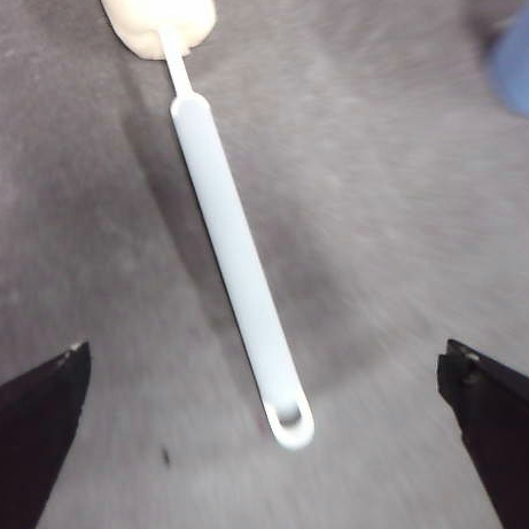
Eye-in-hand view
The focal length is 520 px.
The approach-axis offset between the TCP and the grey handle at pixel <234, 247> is 10.8 centimeters.
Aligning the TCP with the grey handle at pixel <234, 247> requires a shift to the left.
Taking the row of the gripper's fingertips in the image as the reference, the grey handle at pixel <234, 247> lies above it.
